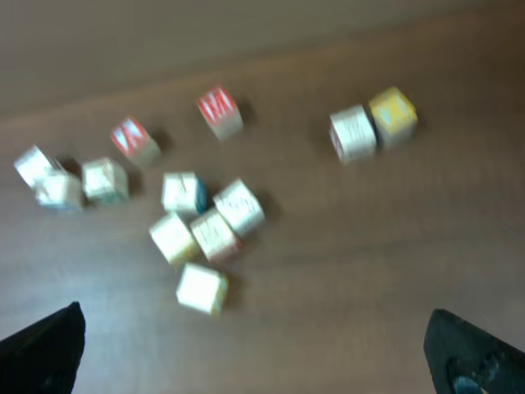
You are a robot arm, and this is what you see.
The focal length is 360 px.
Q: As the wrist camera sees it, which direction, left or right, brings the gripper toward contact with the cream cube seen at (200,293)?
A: Left
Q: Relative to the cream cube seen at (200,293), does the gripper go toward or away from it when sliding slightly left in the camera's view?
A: Toward
